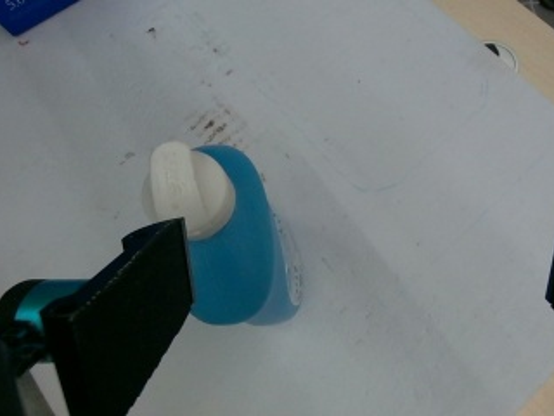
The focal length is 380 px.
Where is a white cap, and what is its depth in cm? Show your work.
Pixel: (187, 189)
Opposite edges: (149, 172), (231, 213)
Apparent size = √((231 − 149)² + (213 − 172)²) = 92 px
True size ≈ 3.2 cm
Distance = focal length × true size ÷ apparent size = 380 × 3.2 ÷ 92 = 13.2 cm
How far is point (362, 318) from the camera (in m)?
0.307
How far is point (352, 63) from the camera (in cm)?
37.9
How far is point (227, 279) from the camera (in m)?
0.157
